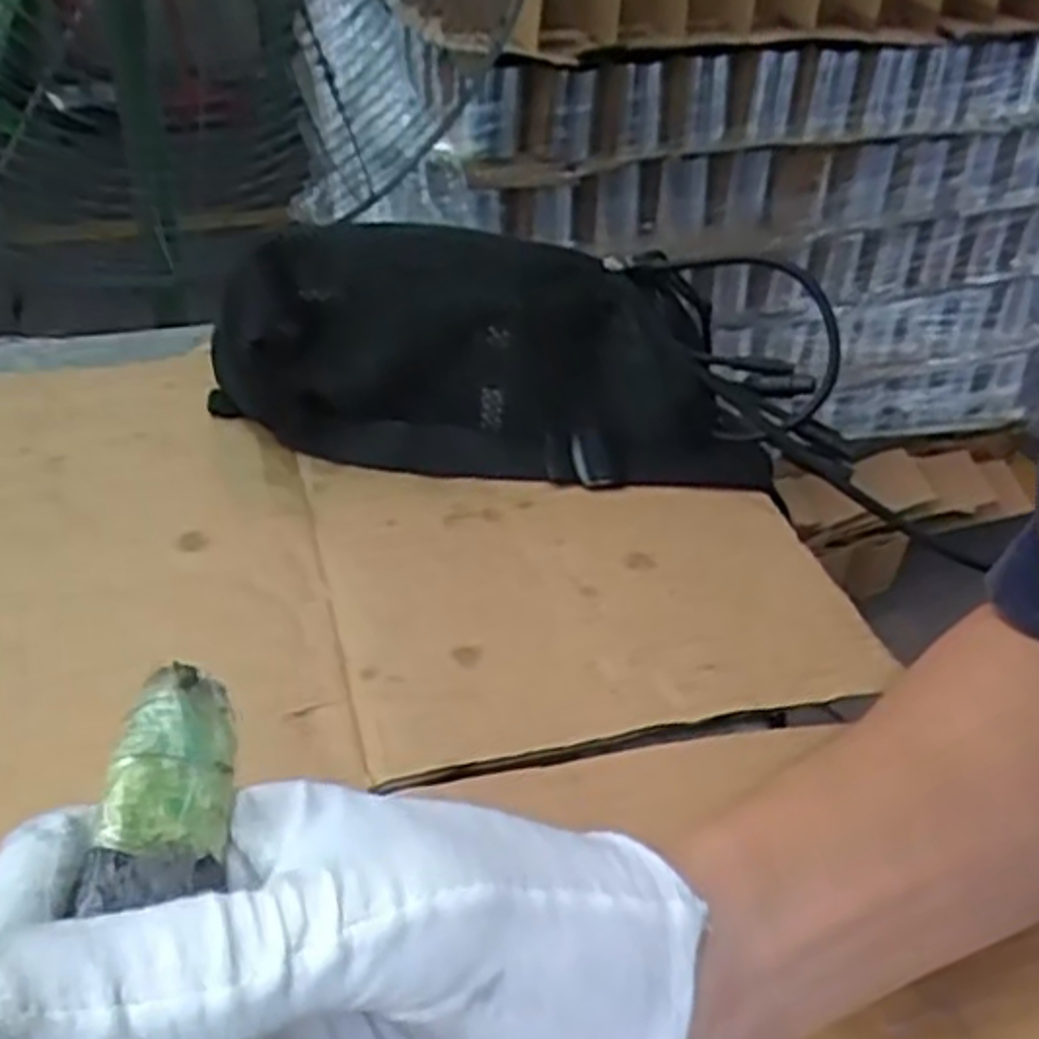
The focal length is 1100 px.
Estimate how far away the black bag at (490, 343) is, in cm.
51.1
